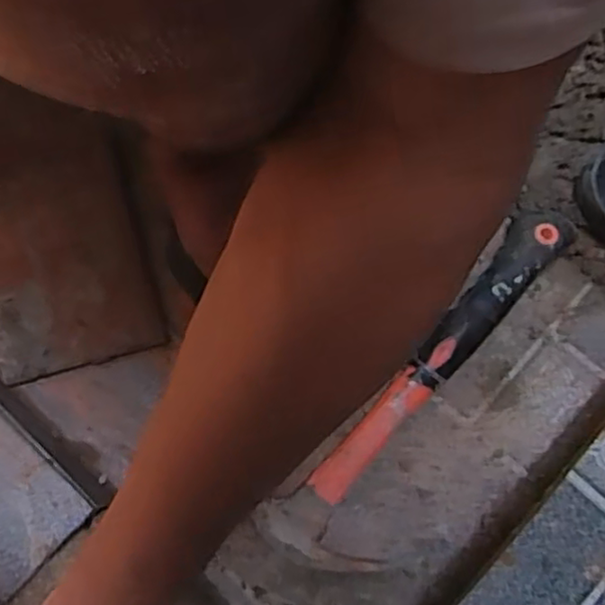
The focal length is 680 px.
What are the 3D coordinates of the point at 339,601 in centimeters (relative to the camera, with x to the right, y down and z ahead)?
(2.6, 21.4, 48.1)

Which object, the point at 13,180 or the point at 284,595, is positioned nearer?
the point at 284,595

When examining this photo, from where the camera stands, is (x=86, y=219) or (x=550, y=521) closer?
(x=550, y=521)

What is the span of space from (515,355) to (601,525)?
15.1 centimetres

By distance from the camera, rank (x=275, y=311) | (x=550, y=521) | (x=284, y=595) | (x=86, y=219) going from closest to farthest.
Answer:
(x=275, y=311), (x=550, y=521), (x=284, y=595), (x=86, y=219)

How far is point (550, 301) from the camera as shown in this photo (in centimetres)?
56.2

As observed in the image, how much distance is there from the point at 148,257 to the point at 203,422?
303 millimetres

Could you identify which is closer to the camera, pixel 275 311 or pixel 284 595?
pixel 275 311

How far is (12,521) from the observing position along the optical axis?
0.403 metres

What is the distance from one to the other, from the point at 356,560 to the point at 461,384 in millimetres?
157

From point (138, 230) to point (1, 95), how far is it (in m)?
0.176

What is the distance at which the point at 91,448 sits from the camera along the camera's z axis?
494 mm

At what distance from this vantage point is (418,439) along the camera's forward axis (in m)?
0.517

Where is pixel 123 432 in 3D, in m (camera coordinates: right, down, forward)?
(-0.136, 0.099, 0.501)

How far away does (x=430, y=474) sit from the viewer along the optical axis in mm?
514

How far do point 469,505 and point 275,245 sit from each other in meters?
0.328

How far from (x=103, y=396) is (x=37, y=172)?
0.199 metres

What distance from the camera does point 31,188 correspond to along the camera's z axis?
548 mm

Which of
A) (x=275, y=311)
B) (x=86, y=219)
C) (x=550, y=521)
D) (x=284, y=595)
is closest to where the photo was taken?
(x=275, y=311)

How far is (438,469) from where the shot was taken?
1.690ft

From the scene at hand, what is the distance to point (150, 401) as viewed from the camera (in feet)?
1.677

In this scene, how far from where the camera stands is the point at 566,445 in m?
0.529

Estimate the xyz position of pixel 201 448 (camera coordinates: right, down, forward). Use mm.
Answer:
(-41, 58, 266)
